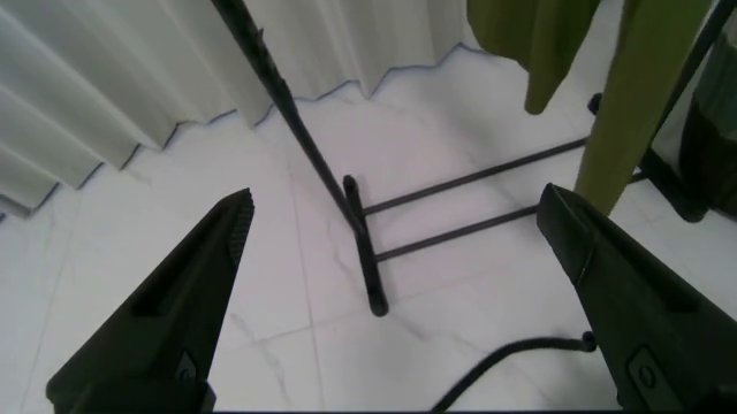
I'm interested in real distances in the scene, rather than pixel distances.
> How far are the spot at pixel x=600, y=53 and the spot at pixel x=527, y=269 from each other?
0.745 meters
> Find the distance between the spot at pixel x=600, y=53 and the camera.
1.106 meters
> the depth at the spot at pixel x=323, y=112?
1.265 meters
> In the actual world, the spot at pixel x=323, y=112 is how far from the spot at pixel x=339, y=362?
0.808 meters
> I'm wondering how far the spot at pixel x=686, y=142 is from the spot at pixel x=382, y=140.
0.732 meters
